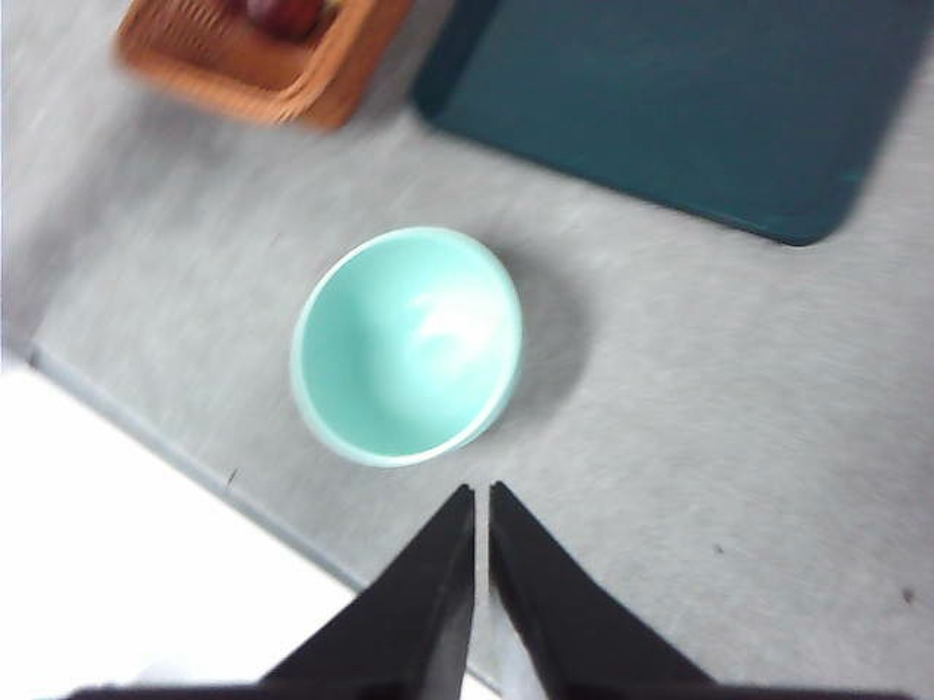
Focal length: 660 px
Give the straight-line distance between the teal bowl at [406, 346] and the tool tip. I need it in centimetres. roughly 26.1cm
